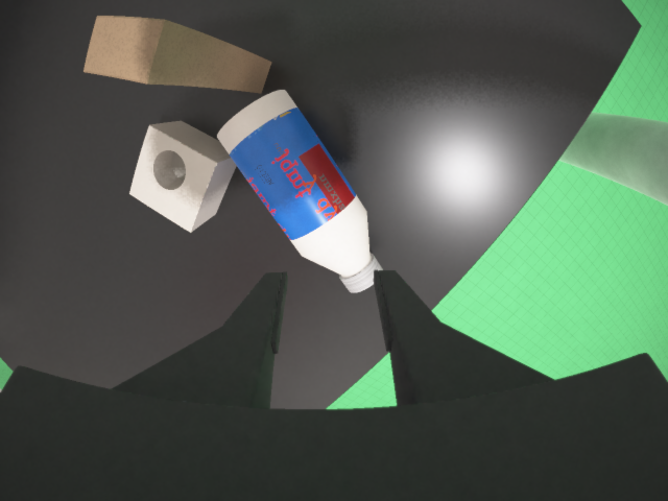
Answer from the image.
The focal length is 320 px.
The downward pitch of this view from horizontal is 65°.
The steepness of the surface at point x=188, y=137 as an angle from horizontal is 90°.
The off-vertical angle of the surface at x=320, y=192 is 57°.
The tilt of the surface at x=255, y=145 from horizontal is 2°.
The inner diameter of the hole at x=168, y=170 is 29 millimetres.
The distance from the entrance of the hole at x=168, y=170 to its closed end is 25 millimetres.
